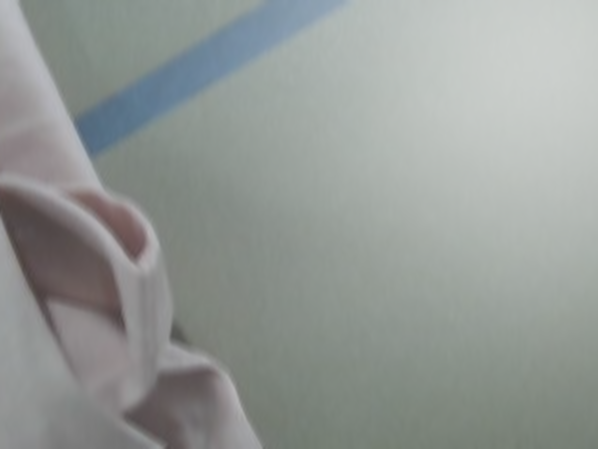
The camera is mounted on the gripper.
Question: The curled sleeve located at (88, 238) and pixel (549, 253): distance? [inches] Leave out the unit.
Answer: 3.4

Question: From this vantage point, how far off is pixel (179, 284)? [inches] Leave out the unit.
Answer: 6.9

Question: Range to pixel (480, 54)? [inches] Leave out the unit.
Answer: 7.1

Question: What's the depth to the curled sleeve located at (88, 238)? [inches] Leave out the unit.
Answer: 6.5

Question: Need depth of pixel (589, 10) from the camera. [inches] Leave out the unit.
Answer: 7.1

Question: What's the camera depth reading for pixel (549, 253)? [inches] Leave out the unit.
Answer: 6.7

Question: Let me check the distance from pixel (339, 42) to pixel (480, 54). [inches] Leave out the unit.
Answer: 1.1

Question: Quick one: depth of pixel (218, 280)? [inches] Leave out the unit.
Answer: 6.9

